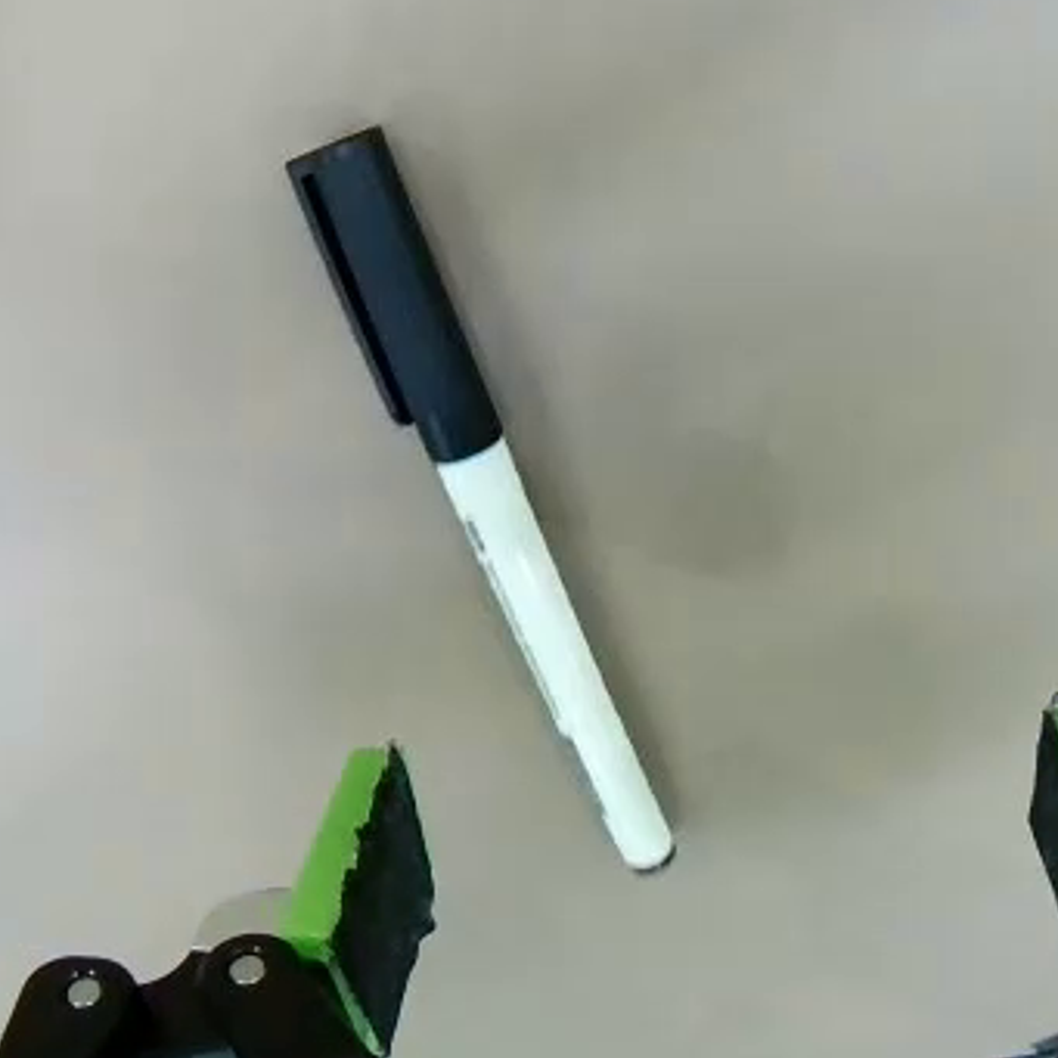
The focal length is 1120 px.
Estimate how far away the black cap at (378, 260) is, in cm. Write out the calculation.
Physical size ≈ 5.0 cm
Edge pixels: (332, 146), (458, 457)
Size in the image = √((458 - 332)² + (457 - 146)²) = 336 px
Distance = focal length · physical size / size in the image = 1120 · 5.0 / 336 = 16.7 cm
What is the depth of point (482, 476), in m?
0.17
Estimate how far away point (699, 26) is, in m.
0.16
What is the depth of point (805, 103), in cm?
16.0
